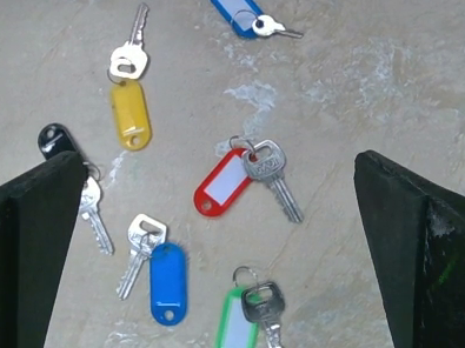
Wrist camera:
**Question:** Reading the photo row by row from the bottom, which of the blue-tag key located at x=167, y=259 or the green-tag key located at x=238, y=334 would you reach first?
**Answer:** The green-tag key

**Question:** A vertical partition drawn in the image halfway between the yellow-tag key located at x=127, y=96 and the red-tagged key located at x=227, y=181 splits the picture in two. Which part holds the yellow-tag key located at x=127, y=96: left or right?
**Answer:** Left

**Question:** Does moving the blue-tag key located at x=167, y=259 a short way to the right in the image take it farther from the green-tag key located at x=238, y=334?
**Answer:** No

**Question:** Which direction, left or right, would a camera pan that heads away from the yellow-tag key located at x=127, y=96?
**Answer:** Right

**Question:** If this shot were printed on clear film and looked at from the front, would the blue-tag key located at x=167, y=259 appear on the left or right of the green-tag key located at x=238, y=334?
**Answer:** Left

